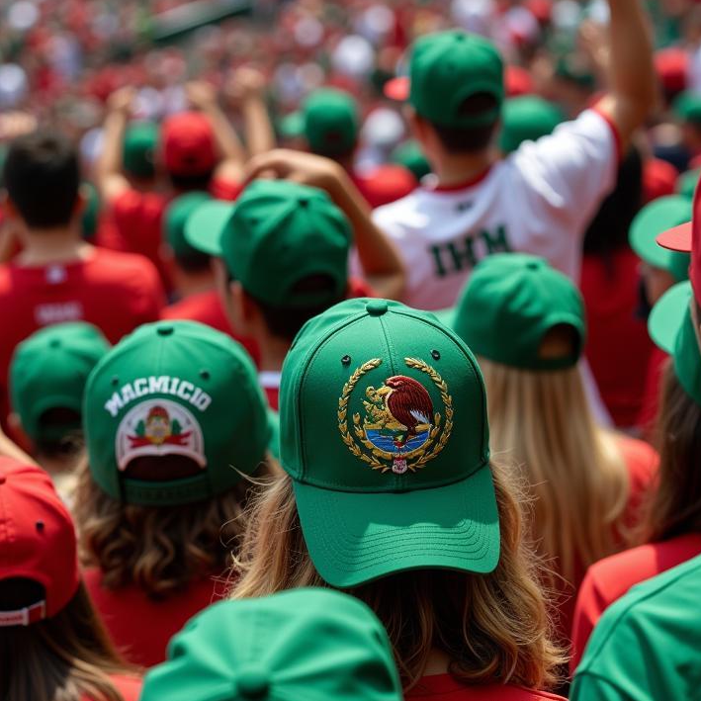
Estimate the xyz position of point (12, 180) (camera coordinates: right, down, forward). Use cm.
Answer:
(-123, -62, 482)

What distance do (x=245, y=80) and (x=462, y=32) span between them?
2618mm

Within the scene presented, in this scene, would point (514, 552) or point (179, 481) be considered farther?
point (179, 481)

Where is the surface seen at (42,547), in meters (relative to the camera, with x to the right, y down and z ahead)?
(-0.53, 0.34, 2.29)

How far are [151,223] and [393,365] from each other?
18.2ft

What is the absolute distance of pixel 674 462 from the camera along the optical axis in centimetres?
258

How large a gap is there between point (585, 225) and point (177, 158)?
8.09 ft

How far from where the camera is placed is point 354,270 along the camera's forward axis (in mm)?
4288

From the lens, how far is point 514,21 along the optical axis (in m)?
15.6

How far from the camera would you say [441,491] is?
6.68ft

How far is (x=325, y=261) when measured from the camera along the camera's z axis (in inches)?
134

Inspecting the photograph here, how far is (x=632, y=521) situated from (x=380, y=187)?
12.8ft

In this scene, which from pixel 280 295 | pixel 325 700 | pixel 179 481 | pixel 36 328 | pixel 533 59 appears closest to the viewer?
pixel 325 700

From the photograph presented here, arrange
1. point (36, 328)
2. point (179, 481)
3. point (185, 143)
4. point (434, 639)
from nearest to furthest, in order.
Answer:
point (434, 639)
point (179, 481)
point (36, 328)
point (185, 143)

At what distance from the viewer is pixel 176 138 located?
21.9ft

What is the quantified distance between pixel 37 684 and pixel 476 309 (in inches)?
55.7

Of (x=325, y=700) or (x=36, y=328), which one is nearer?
(x=325, y=700)

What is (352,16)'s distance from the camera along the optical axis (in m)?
19.9

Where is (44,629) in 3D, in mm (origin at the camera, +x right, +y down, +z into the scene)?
(-535, 488, 2312)

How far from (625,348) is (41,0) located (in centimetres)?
2501

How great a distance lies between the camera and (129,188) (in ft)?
26.6

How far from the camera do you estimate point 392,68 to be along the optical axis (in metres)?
12.4

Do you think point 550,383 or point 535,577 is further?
point 550,383
